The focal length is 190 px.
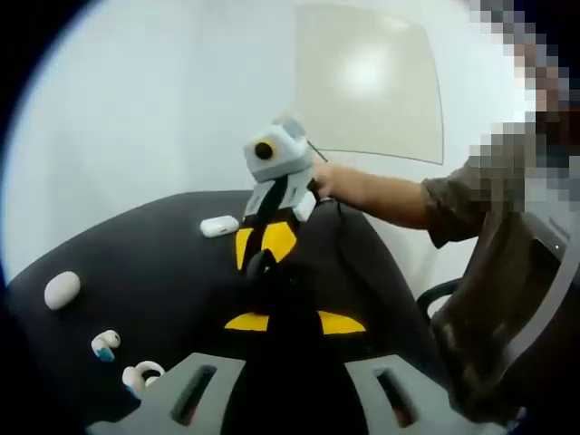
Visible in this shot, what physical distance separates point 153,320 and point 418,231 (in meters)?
0.829

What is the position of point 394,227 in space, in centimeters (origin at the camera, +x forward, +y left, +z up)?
(67.3, -38.1, -1.6)

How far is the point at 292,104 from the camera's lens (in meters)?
0.585

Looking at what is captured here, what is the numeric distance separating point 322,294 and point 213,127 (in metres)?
0.729

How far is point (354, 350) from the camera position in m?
0.066

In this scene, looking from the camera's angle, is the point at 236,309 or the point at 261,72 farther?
the point at 261,72

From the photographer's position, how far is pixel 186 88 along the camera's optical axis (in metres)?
0.570

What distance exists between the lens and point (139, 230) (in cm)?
28.0

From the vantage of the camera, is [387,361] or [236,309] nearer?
[387,361]

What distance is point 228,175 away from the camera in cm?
68.2

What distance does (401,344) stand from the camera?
0.299 feet

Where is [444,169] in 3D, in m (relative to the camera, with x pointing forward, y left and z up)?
(0.586, -0.606, 0.223)

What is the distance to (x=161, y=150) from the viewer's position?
55.8 centimetres

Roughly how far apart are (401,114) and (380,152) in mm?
187

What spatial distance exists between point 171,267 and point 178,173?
66.1 cm

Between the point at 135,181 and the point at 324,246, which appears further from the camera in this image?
the point at 135,181

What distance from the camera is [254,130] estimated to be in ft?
2.047

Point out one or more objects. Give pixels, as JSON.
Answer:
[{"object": "closed white case", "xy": [62, 290]}]
